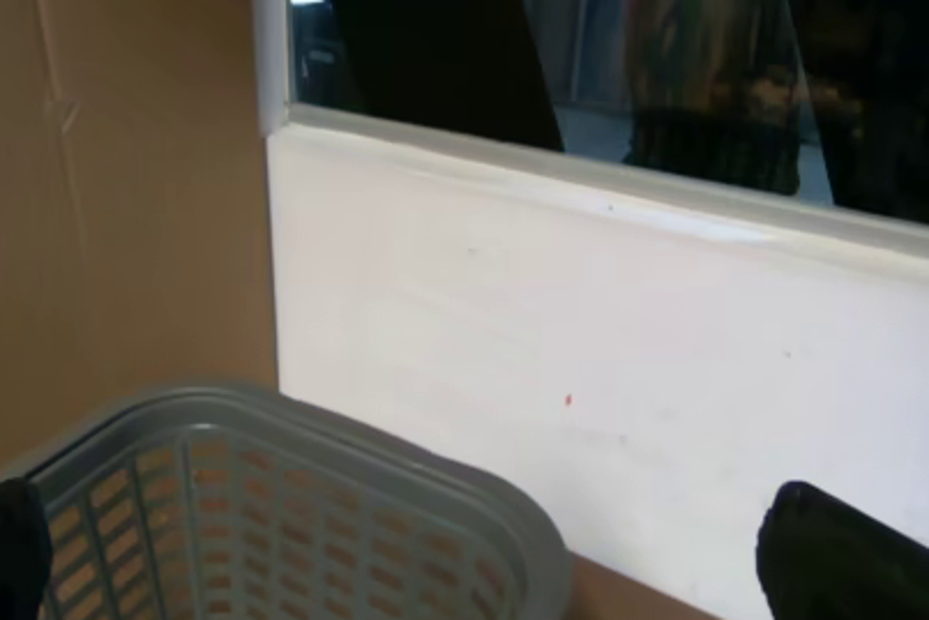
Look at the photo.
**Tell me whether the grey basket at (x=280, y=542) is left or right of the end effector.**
Left.

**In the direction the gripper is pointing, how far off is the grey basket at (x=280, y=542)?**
0.298m.

